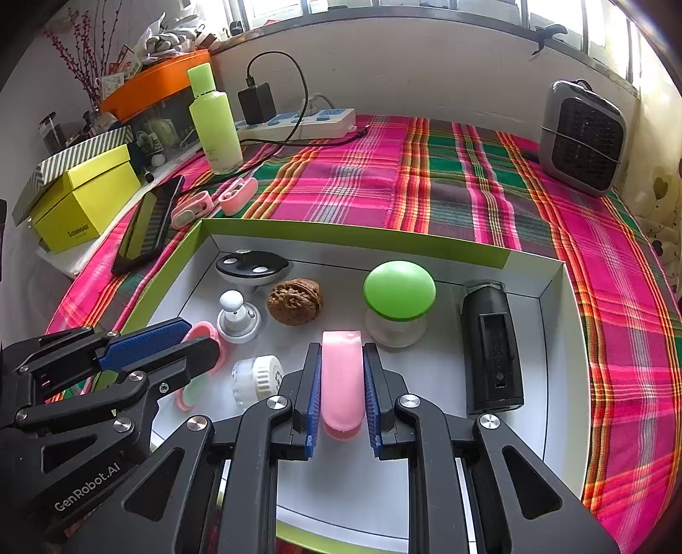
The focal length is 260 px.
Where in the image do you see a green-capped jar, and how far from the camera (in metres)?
[398,293], 0.114 metres

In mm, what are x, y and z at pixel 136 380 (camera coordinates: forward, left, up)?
(73, 77, -36)

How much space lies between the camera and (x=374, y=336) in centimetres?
13.3

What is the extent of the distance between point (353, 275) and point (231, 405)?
10.3cm

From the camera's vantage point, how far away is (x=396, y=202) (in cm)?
20.5

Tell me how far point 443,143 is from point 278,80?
1.257ft

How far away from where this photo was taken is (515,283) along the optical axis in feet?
0.422

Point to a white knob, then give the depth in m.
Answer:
(237, 318), 0.131 m

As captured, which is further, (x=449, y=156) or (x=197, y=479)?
(x=449, y=156)

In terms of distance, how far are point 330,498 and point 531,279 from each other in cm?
15.5

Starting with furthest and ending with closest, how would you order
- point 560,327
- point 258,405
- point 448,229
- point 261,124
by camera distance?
point 261,124 → point 448,229 → point 560,327 → point 258,405

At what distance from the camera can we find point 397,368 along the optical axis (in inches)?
4.84

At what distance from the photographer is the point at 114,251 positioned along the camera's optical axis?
0.787 feet

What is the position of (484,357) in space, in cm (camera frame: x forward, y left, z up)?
(10.0, -6.4, -3.1)

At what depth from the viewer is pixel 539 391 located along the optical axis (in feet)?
0.326

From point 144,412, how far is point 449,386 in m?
0.131

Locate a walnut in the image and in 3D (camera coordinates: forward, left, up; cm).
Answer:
[295,301], at (12.8, 2.1, -0.7)

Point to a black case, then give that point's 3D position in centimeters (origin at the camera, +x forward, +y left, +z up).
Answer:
(492, 345), at (10.1, -6.9, -2.7)

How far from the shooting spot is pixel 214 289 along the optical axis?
17.0 cm

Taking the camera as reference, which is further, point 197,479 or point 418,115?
point 418,115

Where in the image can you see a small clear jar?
(256, 378)

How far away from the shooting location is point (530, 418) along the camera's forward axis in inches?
3.65
